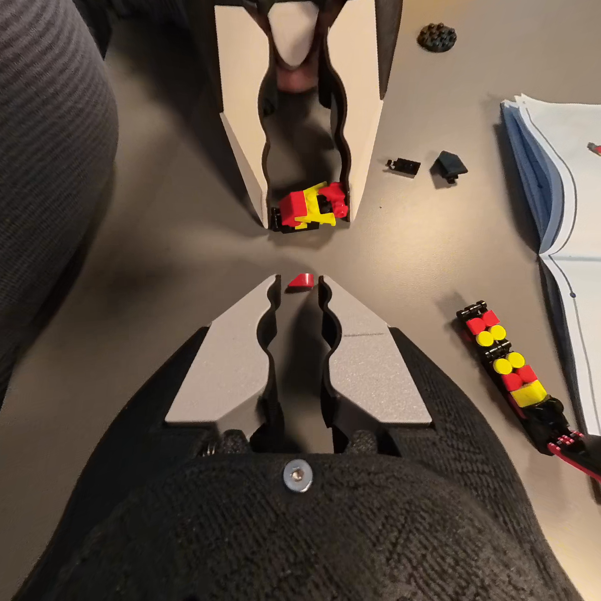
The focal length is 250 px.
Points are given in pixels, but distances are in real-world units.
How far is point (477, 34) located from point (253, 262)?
11.57 inches

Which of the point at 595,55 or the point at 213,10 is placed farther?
the point at 595,55

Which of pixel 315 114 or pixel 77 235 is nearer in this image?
pixel 77 235

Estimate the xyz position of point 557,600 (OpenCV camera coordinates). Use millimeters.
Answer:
(40, 47, 39)

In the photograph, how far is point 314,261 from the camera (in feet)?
0.53

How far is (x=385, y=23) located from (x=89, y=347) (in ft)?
0.76

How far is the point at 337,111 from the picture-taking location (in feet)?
0.48

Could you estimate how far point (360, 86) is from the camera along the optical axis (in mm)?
131

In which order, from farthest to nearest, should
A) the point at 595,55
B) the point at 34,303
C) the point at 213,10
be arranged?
the point at 595,55 → the point at 34,303 → the point at 213,10

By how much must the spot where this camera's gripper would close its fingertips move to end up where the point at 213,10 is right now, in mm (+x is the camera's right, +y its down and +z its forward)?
(-40, -121, -36)

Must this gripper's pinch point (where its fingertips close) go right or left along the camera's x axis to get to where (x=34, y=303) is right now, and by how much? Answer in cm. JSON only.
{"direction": "left", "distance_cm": 14.8}

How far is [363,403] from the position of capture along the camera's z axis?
2.66 inches

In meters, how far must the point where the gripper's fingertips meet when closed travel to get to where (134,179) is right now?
0.15

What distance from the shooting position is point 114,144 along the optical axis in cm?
16.7

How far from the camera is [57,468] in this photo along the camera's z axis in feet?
0.42

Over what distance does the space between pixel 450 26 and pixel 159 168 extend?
0.949 ft

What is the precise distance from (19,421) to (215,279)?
0.13 metres

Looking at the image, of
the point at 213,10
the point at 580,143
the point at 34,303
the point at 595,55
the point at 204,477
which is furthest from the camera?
the point at 595,55

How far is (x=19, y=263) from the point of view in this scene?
0.402 ft

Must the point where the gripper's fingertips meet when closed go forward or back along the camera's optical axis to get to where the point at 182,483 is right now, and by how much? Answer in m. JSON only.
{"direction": "back", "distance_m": 0.104}

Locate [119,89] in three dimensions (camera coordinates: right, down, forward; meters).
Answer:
(-0.153, -0.177, 0.212)

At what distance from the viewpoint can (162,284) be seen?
0.16 metres

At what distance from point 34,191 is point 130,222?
56mm

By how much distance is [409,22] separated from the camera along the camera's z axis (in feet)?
0.77

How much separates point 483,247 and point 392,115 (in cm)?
12.6

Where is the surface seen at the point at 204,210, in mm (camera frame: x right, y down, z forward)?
(-67, -62, 176)
